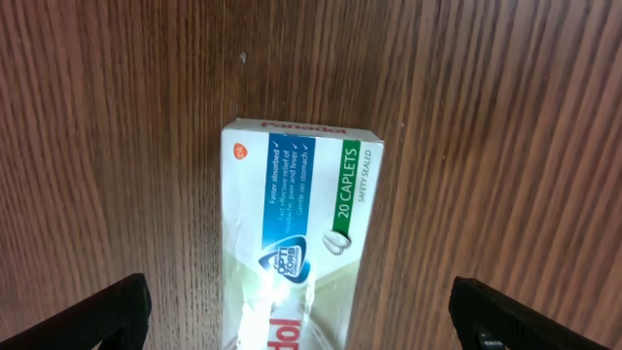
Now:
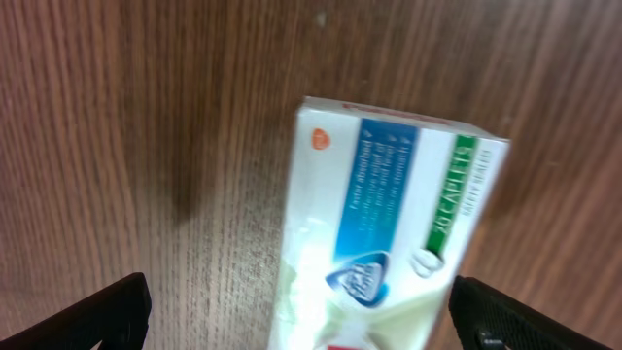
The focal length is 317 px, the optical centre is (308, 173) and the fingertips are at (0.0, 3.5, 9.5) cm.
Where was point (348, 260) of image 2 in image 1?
[274, 244]
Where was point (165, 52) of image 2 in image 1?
[122, 90]
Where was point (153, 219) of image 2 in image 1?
[122, 229]
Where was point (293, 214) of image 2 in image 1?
[227, 211]
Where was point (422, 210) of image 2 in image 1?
[326, 200]
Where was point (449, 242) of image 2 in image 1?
[350, 224]
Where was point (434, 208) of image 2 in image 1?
[335, 198]
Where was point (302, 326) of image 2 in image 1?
[246, 304]
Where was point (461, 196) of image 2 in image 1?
[354, 187]
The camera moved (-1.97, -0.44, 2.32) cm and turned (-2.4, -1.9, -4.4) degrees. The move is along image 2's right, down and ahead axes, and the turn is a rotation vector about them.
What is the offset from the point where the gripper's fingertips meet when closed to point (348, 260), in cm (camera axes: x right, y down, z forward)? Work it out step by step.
In image 1: (274, 244)
Lens distortion: small
Corrected for the turn = (274, 244) rotated by (2.4, 1.9, 4.4) degrees = (280, 228)
Shift in x = 280 - 348 = -68 px
Pixels from centre = 280 - 308 = -28 px
Depth = (focal length * move right - pixels from centre * move ahead) / shift = (317 * (-1.97) - (-28) * 2.32) / (-68) = (-624.49 - (-64.96)) / (-68) = -559.53 / (-68) = 8.2 cm
Right of the camera = (x - centre x) * depth / focal length = (348 - 308) * 8.2 / 317 = 1.0 cm
Down from the camera = (y - centre y) * depth / focal length = (260 - 173) * 8.2 / 317 = 2.3 cm
From the fingertips = (right, down, depth) - fingertips = (1.0, 2.3, 8.2) - (0.0, 3.5, 9.5) = (1.0, -1.2, -1.3) cm
Between the fingers? maybe
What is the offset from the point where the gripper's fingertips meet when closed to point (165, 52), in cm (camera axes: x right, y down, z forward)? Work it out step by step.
In image 1: (122, 90)
Lens distortion: small
Corrected for the turn = (122, 90) rotated by (2.4, 1.9, 4.4) degrees = (141, 64)
Shift in x = 141 - 165 = -24 px
Pixels from centre = 141 - 308 = -167 px
Depth = (focal length * move right - pixels from centre * move ahead) / shift = (317 * (-1.97) - (-167) * 2.32) / (-24) = (-624.49 - (-387.44)) / (-24) = -237.05 / (-24) = 9.9 cm
Right of the camera = (x - centre x) * depth / focal length = (165 - 308) * 9.9 / 317 = -4.5 cm
Down from the camera = (y - centre y) * depth / focal length = (52 - 173) * 9.9 / 317 = -3.8 cm
From the fingertips = (right, down, depth) - fingertips = (-4.5, -3.8, 9.9) - (0.0, 3.5, 9.5) = (-4.5, -7.3, 0.4) cm
Between the fingers? no
